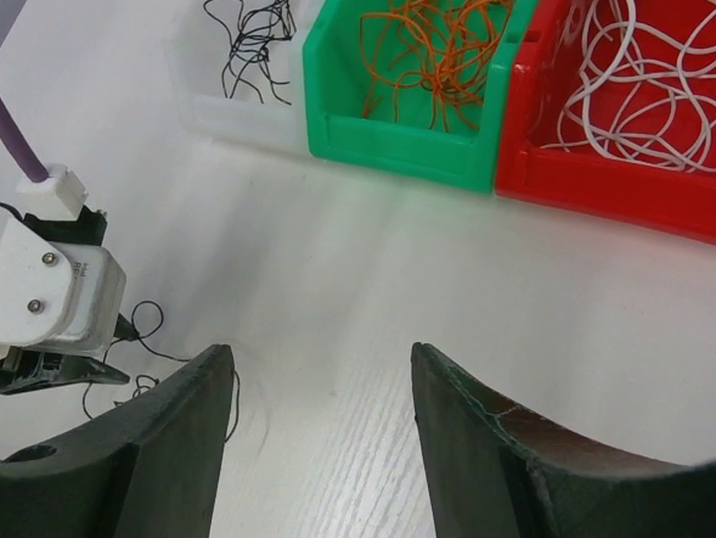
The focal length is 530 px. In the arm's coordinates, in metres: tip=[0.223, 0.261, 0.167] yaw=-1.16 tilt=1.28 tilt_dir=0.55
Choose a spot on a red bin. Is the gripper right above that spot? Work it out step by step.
Red bin: pixel (704, 207)
Where the gripper would land: (439, 420)
Error right in the picture ≈ 0.132 m
Error up in the picture ≈ 0.080 m
Picture right, in the arm's axes = (cos(yaw), sin(yaw)) = (cos(-1.16), sin(-1.16)) = (0.399, -0.917)
Picture up, in the arm's axes = (-sin(yaw), cos(yaw)) = (0.917, 0.399)
Move = error right * picture right + error up * picture up = 0.132 * (0.399, -0.917) + 0.080 * (0.917, 0.399) = (0.126, -0.089) m
Target = tip + move = (0.223, 0.261) + (0.126, -0.089) = (0.349, 0.172) m
Distance to move = sqrt(0.126^2 + (-0.089)^2) = 0.154 m
Lined up (within 0.02 m)? 0.154 >= 0.02, so no
